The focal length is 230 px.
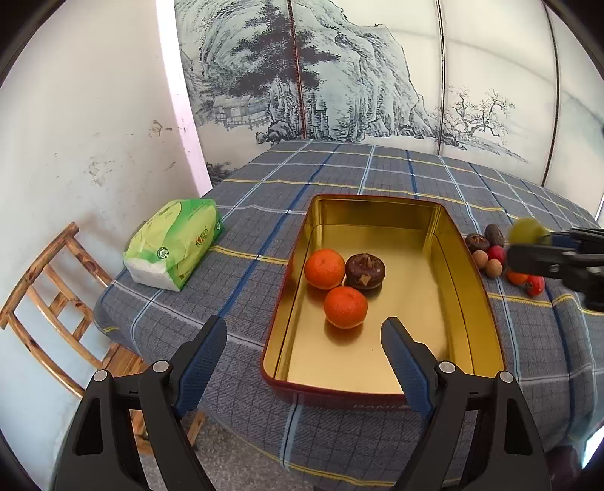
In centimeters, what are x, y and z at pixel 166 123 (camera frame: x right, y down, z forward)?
(-58.6, -56.9, 75.3)

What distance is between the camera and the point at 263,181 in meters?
0.47

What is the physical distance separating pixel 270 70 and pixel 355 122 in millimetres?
356

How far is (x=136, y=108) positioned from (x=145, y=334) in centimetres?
89.5

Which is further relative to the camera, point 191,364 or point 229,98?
point 229,98

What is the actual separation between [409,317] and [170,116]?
1100mm

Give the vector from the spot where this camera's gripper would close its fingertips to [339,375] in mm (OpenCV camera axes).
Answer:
(30, 62, 39)

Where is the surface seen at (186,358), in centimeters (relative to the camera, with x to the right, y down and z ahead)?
(-4.3, 3.8, 7.2)

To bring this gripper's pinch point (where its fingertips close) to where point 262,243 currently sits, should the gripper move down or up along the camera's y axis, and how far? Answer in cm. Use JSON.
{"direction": "up", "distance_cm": 5.1}

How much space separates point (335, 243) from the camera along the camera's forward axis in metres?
0.29

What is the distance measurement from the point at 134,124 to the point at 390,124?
95.0cm

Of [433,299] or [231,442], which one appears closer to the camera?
[433,299]

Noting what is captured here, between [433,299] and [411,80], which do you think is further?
[411,80]

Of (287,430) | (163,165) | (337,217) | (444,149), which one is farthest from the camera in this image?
(163,165)

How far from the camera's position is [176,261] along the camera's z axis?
0.792 feet

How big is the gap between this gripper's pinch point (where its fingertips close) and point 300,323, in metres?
0.08

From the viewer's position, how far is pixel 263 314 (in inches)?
8.70

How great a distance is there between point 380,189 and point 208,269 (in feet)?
1.04

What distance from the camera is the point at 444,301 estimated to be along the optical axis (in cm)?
21.0

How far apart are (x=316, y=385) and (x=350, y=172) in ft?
1.39

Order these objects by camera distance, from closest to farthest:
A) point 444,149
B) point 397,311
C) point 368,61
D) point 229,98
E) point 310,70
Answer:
1. point 397,311
2. point 368,61
3. point 310,70
4. point 444,149
5. point 229,98

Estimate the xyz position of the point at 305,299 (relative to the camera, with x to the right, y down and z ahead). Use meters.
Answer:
(0.003, 0.043, 0.230)

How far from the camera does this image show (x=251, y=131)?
80.0 centimetres

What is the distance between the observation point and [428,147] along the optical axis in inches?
26.26

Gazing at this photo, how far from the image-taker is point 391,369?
0.17 metres

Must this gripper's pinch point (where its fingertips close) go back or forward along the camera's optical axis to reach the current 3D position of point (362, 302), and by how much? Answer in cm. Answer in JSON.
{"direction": "forward", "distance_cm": 5.9}

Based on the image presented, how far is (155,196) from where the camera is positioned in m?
0.82
